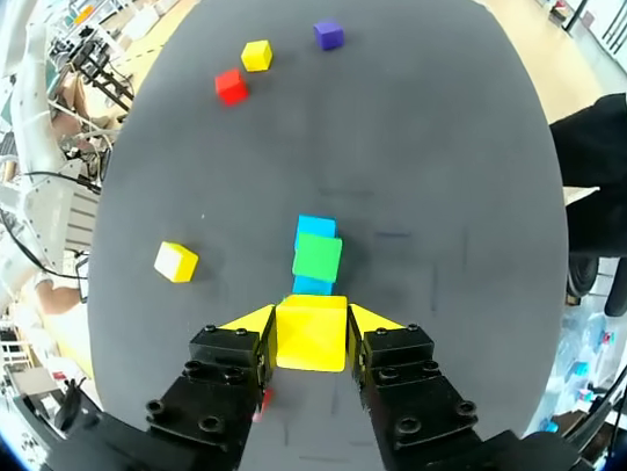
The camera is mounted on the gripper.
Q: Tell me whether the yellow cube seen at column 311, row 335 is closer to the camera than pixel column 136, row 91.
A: yep
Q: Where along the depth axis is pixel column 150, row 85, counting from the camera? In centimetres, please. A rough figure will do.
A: about 29 centimetres
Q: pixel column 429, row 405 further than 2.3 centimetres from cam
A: yep
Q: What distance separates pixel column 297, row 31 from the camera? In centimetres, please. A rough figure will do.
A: about 27 centimetres
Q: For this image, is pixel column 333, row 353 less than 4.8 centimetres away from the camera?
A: nope
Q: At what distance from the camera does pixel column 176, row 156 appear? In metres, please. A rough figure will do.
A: about 0.26 metres
